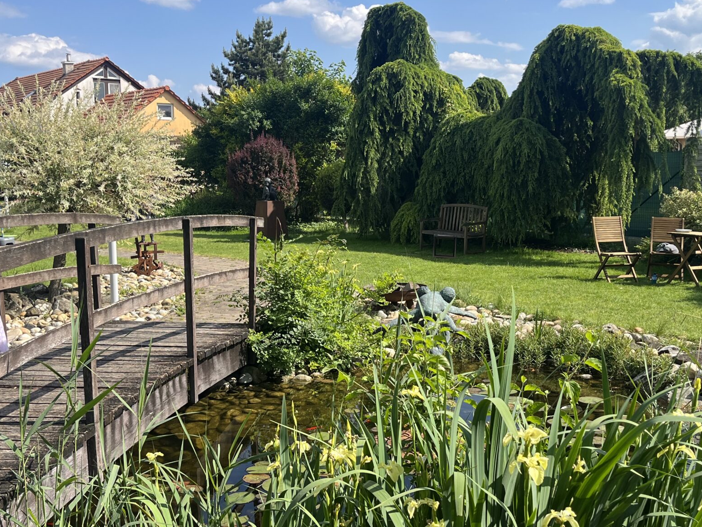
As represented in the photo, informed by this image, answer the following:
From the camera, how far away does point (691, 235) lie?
32.7 ft

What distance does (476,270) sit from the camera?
11.7m

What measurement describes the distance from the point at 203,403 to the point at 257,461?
266 cm

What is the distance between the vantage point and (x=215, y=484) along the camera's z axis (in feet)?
7.87

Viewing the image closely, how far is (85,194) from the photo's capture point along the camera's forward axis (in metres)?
9.59

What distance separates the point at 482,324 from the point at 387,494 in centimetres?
516

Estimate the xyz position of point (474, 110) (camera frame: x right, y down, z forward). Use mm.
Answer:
(3061, -3781, 17989)

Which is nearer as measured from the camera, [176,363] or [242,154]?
[176,363]

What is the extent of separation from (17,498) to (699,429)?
2.04 meters

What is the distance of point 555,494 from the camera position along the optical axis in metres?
1.59

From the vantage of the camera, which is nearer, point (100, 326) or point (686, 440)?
point (686, 440)

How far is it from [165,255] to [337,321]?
27.9 ft

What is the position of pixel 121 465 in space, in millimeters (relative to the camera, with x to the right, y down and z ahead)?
(-1162, 1024, 3704)

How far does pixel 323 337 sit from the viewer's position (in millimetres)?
6394

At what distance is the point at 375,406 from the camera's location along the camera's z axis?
1.93m

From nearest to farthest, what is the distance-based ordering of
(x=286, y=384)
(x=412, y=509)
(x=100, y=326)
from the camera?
(x=412, y=509), (x=100, y=326), (x=286, y=384)

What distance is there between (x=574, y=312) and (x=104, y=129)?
6.40 m

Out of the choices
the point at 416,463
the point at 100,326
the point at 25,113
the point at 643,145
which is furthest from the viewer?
the point at 643,145

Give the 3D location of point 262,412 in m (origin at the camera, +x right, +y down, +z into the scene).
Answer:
(-0.69, 1.16, 5.64)

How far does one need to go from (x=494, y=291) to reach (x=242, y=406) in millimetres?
4591

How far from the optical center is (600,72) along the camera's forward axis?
1348 centimetres

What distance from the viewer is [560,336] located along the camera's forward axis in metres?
6.73

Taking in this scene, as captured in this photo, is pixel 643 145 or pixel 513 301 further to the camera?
pixel 643 145
